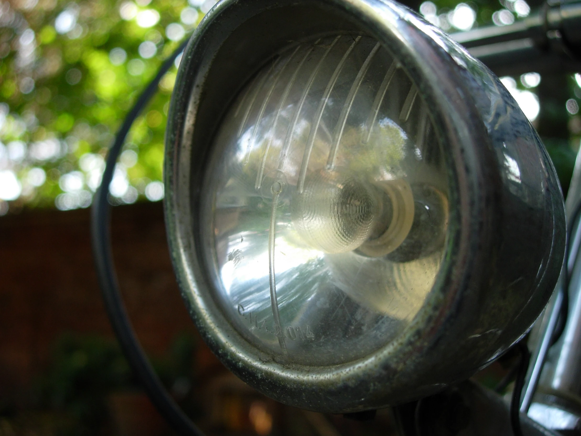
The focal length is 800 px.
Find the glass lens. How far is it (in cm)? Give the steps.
Location: (326, 202)
Endpoints: (310, 362), (342, 35)
Size in the image = √((342 - 310)² + (362 - 35)²) = 329 px
True size ≈ 6.8 cm
Distance from the camera = focal length · true size / size in the image = 800 · 6.8 / 329 = 16.5 cm
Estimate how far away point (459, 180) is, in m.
0.132
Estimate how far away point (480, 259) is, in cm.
13.1
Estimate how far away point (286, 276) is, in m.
0.170
